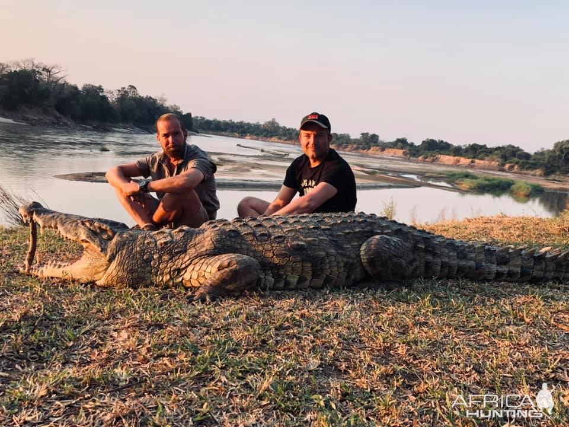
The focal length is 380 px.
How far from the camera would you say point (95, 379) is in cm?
183

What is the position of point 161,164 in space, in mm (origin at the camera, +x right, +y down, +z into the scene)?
(-1398, -556, 4359)

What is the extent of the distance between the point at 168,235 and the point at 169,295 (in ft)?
1.76

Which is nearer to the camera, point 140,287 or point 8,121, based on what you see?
point 140,287

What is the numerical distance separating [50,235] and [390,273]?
417cm

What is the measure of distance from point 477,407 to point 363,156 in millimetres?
47439

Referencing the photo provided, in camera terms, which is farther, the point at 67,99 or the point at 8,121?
the point at 67,99

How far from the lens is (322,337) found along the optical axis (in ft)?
7.75

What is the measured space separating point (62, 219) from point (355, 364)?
2676mm

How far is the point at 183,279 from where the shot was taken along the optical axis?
3139 mm

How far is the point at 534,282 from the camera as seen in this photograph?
143 inches

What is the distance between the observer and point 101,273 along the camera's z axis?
10.3 ft

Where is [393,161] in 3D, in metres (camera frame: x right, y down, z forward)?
(12.19, -5.85, 42.75)

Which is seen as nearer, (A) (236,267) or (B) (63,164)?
(A) (236,267)

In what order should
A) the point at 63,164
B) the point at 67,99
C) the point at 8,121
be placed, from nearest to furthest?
1. the point at 63,164
2. the point at 8,121
3. the point at 67,99

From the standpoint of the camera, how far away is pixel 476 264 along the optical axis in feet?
11.8

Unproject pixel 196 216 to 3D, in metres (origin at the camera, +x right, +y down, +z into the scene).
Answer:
(-0.96, 0.04, 4.17)

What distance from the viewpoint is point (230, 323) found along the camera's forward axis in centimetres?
251

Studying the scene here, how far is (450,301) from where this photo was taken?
117 inches

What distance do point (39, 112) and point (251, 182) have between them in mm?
32425

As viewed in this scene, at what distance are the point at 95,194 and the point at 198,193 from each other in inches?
252

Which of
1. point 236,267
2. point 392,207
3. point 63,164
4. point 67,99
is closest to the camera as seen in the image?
point 236,267

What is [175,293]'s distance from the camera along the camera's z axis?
304cm
